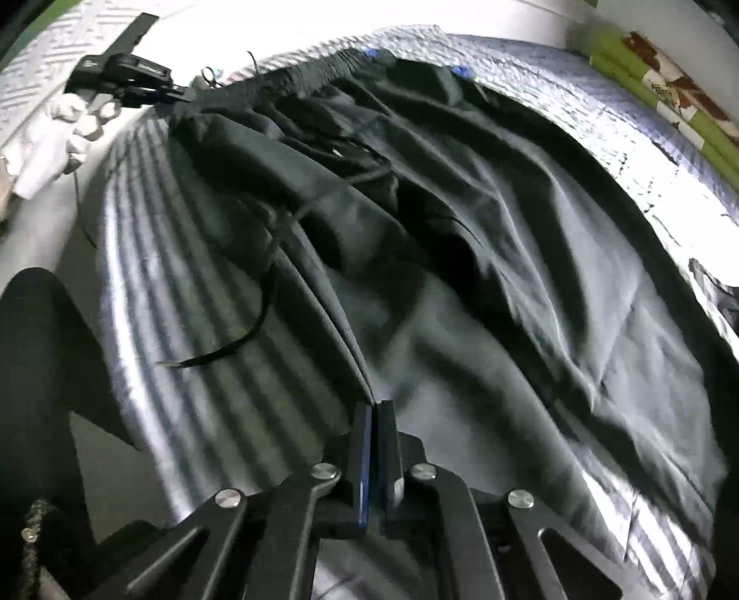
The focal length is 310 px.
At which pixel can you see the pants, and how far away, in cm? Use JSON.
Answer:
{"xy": [472, 284], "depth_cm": 16.6}

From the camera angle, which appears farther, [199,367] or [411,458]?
[199,367]

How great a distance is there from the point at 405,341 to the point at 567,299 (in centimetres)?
11.5

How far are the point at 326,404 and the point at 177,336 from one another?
111 mm

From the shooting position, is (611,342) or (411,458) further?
(611,342)

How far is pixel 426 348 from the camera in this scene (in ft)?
0.502

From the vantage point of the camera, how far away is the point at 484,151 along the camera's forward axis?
0.239 m

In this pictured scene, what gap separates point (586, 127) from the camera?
0.338 meters

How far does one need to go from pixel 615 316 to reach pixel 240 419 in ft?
0.833

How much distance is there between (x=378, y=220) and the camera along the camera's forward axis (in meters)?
0.185

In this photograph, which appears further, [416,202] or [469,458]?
[416,202]

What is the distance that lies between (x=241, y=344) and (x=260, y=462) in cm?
6.9

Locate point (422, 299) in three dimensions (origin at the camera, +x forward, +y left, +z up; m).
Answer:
(0.165, -0.029, 0.000)

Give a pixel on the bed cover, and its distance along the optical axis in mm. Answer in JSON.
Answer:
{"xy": [183, 334], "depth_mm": 174}

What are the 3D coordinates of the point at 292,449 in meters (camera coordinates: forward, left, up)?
(0.140, 0.039, -0.075)

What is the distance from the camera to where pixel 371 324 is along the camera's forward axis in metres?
0.163

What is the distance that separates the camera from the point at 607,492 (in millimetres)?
113

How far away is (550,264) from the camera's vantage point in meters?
0.187

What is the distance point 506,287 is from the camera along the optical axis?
0.509 feet
